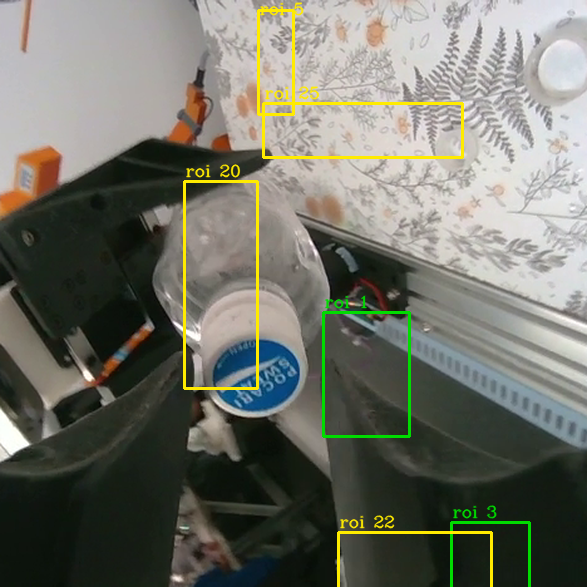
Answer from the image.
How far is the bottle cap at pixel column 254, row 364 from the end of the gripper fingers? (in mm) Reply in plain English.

15 mm from the fingertips.

